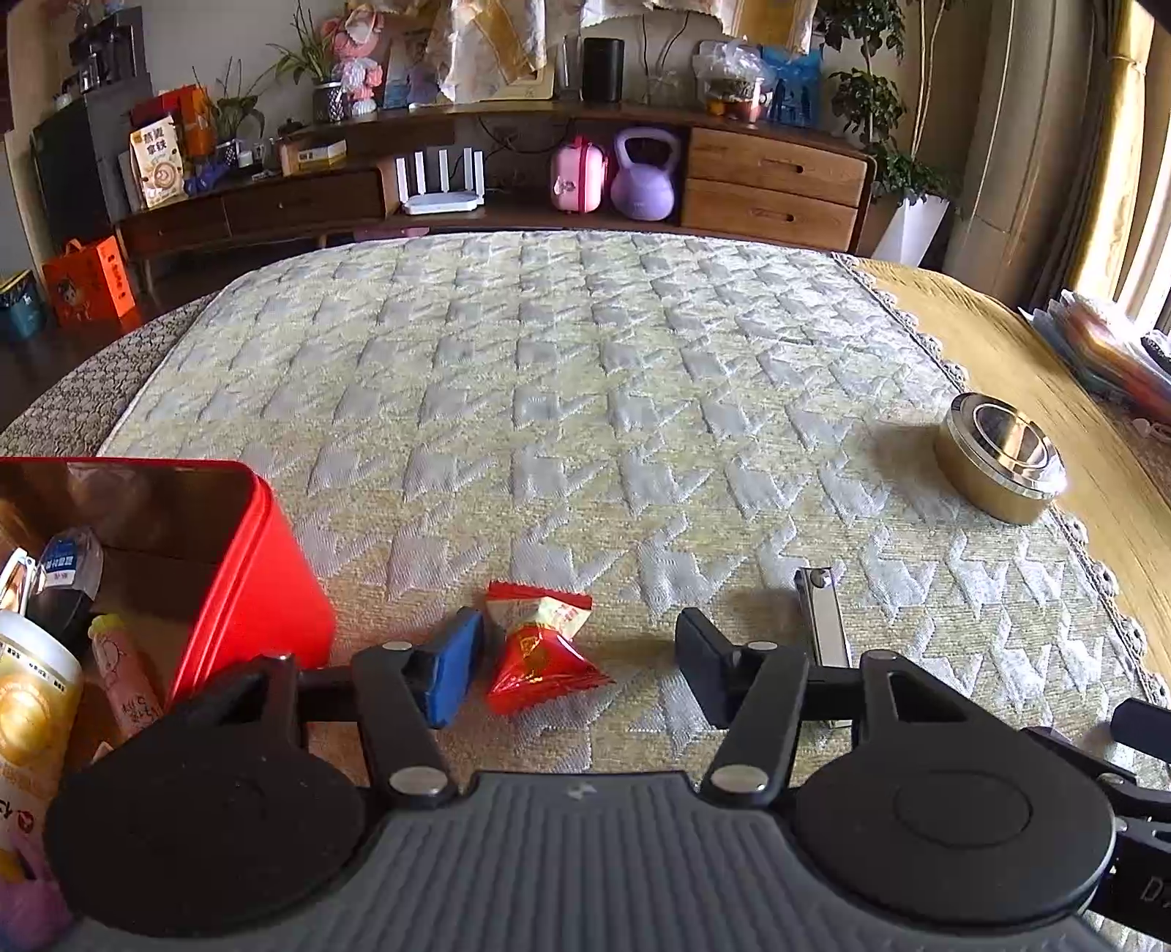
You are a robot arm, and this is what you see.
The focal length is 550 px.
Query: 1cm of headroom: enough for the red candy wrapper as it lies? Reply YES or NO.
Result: NO.
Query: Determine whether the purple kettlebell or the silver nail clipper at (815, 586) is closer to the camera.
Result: silver nail clipper
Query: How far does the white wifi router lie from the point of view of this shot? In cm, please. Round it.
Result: 143
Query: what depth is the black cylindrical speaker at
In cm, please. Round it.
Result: 123
